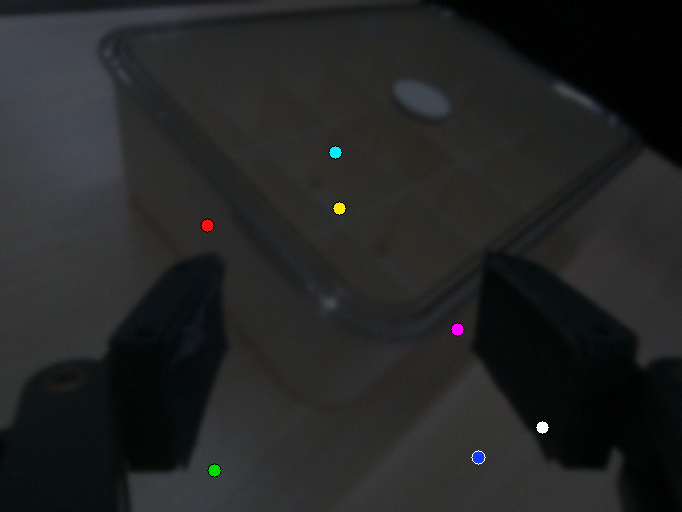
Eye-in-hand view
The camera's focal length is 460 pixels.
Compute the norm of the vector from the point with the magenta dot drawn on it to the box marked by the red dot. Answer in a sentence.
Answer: The distance is about 15.8 cm.
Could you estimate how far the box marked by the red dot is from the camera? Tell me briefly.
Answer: Around 20.0 cm.
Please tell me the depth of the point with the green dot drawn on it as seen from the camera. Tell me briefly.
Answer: Roughly 18.5 cm.
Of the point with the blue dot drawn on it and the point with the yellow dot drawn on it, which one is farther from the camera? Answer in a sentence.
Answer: That would be the point with the yellow dot drawn on it.
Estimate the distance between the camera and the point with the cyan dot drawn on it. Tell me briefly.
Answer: Around 29.1 cm.
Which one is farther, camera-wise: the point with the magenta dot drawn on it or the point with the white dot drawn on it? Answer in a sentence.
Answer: Farther: the point with the magenta dot drawn on it
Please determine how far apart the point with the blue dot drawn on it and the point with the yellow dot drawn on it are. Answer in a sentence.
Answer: My estimate is 16.5 cm.
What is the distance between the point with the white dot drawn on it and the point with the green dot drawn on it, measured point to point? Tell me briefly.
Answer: Close to 14.7 cm.
